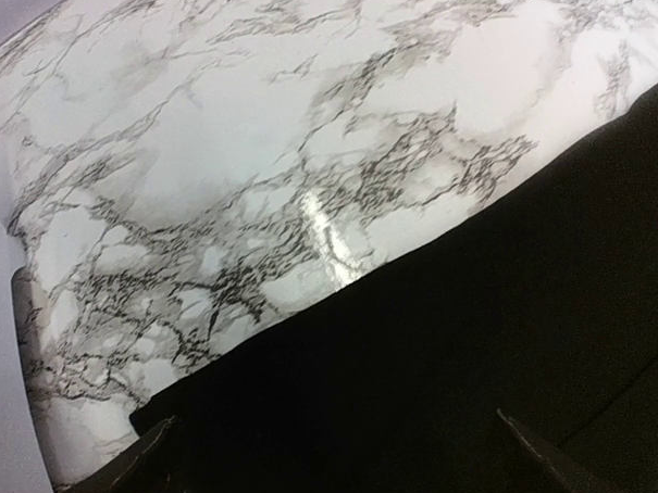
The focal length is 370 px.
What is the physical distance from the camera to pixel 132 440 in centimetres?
15.8

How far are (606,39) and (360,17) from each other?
0.749ft

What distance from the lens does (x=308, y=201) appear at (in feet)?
0.61

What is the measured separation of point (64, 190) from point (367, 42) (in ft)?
0.70

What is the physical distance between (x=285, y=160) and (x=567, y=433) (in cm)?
22.3

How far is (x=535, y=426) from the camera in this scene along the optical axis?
0.16 metres

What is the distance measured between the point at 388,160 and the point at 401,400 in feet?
0.41

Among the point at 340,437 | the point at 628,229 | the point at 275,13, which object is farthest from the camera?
the point at 275,13

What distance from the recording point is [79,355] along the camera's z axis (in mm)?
166

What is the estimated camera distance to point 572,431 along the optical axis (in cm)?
16.1

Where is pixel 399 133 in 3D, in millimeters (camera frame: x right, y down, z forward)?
(39, -64, 196)

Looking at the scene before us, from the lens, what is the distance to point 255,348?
167 millimetres

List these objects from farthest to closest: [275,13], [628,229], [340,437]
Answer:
[275,13] → [628,229] → [340,437]

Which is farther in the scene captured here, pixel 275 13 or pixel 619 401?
pixel 275 13

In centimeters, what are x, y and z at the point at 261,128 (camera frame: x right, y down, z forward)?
(-3.8, -6.6, 19.5)

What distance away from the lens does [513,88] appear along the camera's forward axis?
8.14 inches

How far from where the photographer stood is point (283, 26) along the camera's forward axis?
21.2cm

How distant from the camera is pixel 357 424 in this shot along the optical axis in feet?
0.52

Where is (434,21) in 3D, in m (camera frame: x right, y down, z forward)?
(0.073, -0.159, 0.217)

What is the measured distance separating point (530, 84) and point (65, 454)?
0.38 m

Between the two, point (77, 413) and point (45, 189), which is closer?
point (77, 413)

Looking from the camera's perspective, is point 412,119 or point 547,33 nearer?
point 412,119

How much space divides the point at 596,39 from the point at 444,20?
0.500 ft
